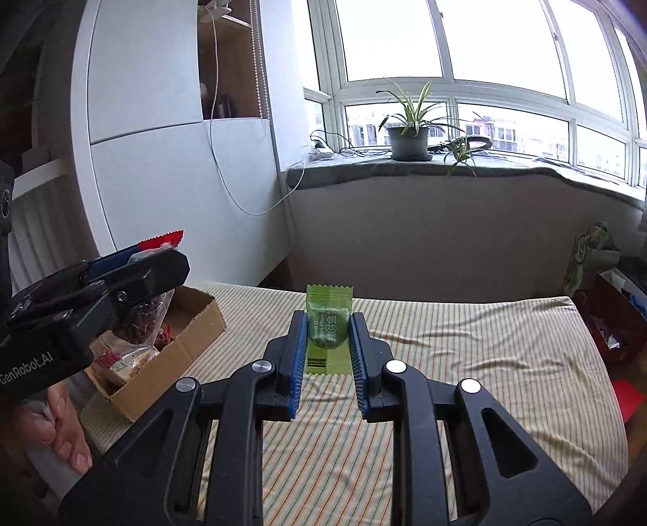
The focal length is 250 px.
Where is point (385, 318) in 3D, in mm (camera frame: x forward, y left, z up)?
(377, -96, -99)

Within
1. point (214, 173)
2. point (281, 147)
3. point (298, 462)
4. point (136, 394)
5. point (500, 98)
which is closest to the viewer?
point (298, 462)

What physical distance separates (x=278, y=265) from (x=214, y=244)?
37.1 centimetres

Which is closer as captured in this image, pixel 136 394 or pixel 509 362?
pixel 136 394

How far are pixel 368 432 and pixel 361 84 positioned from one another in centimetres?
154.9

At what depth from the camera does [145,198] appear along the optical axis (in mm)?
386

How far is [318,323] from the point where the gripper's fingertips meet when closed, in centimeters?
1.7

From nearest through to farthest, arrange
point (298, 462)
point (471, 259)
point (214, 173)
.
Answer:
1. point (298, 462)
2. point (214, 173)
3. point (471, 259)

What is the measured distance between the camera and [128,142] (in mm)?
322

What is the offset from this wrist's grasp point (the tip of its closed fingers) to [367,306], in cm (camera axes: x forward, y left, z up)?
(28.2, -7.1, -4.9)

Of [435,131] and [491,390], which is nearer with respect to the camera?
[491,390]

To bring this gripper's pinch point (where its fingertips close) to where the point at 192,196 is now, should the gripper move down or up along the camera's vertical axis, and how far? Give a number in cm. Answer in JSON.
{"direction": "up", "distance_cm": 17.3}

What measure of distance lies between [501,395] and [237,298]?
47.8 cm

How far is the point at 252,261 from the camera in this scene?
2.433ft

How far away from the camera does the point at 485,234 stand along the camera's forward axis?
654mm

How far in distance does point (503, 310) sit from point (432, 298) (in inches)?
19.26

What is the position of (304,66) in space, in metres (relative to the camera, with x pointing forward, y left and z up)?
(1.070, 0.113, 1.028)

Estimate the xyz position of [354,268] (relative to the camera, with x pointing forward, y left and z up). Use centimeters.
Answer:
(87.3, -10.2, -4.3)

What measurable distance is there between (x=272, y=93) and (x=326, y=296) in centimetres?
85.2

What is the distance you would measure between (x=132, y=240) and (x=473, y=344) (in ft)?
1.963

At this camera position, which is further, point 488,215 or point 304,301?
point 488,215

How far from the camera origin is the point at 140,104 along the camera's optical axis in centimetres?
32.3

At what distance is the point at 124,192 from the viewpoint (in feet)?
1.103

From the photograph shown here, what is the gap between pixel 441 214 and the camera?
2.242 ft

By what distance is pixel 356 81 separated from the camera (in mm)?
1196

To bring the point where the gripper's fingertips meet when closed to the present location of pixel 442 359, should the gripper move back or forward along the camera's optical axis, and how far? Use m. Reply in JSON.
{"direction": "forward", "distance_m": 0.154}

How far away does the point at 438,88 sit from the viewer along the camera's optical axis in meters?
1.061
